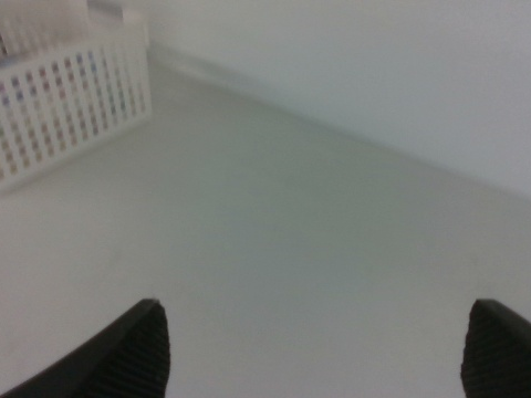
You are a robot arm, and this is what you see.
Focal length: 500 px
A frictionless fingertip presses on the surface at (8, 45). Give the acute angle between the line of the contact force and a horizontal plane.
About 3°.
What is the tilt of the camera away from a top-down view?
About 51°.
